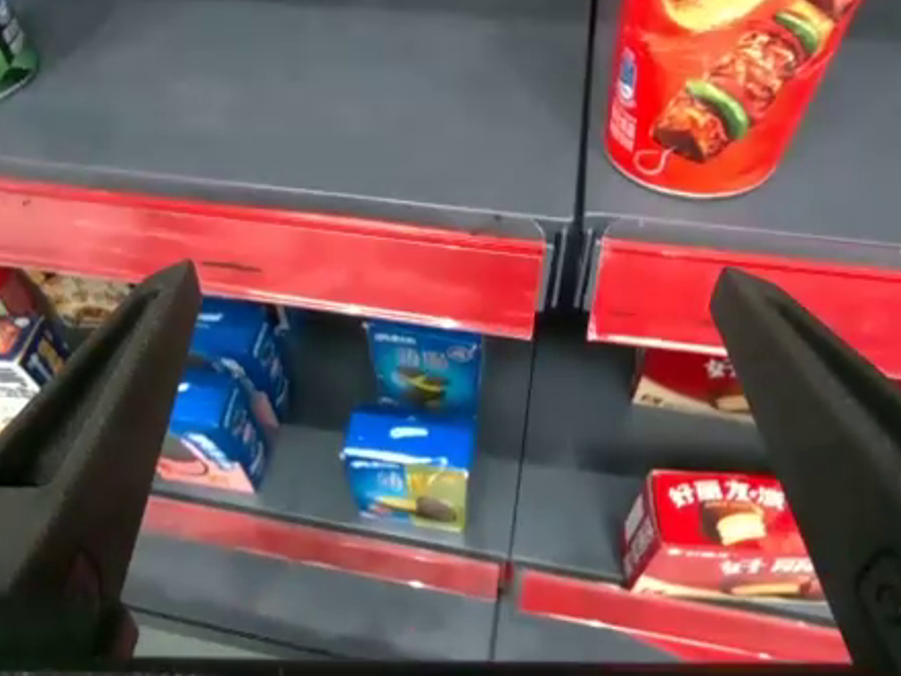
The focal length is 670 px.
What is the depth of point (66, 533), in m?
0.074
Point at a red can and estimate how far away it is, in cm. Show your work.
Pixel: (723, 62)
Edge pixels: (614, 51), (824, 71)
Span in the image = √((824 - 614)² + (71 - 51)²) = 211 px
Actual span ≈ 6.5 cm
Depth = focal length × actual span / span in the image = 670 × 6.5 / 211 = 20.6 cm
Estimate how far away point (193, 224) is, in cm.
26.8
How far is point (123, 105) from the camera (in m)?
0.305
